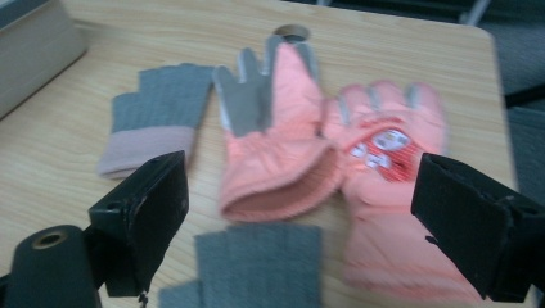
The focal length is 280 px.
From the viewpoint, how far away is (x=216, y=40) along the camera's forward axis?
0.382 meters

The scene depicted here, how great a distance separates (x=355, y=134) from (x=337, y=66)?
0.145 metres

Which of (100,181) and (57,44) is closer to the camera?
(100,181)

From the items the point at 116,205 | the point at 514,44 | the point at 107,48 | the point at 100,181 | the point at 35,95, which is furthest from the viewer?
the point at 514,44

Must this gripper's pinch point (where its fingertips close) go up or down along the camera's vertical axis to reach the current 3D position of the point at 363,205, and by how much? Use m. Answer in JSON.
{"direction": "down", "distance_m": 0.028}

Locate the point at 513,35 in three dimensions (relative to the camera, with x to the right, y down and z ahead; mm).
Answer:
(1204, -592, 1385)

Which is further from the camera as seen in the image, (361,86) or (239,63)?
(239,63)

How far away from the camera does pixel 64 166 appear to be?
0.267 meters

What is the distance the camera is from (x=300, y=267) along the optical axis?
192 mm

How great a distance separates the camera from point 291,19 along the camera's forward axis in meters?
0.405

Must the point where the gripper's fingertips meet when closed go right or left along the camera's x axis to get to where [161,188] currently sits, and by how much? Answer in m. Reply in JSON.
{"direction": "left", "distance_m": 0.039}

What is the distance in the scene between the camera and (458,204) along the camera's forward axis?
0.241ft

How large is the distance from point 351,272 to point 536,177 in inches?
44.12

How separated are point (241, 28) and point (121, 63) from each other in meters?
0.167

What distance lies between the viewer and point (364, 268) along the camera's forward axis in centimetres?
16.0

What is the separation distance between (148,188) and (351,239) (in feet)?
0.468

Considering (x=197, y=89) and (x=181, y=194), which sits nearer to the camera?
(x=181, y=194)

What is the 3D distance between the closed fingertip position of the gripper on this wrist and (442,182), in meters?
0.052

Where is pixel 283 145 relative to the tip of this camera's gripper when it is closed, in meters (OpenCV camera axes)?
(0.000, -0.013, 0.101)

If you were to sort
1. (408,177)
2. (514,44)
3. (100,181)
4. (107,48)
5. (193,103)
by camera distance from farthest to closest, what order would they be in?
(514,44), (107,48), (193,103), (100,181), (408,177)

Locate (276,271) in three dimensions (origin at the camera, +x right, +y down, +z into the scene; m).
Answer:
(0.003, 0.081, 0.192)

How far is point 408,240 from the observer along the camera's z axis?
0.526ft

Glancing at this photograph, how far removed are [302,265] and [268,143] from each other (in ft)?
0.305

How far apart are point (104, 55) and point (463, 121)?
0.439m

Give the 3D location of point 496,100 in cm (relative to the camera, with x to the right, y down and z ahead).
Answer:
(23.9, -5.6, 29.5)

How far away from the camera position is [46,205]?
0.242m

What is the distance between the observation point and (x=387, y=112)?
22.7 cm
